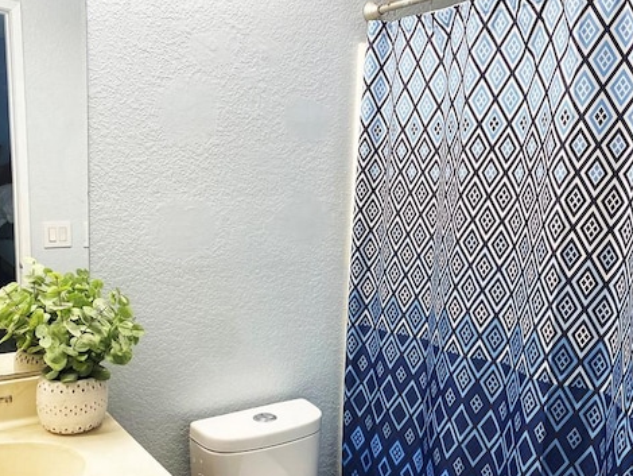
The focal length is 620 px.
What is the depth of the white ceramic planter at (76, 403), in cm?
141.8
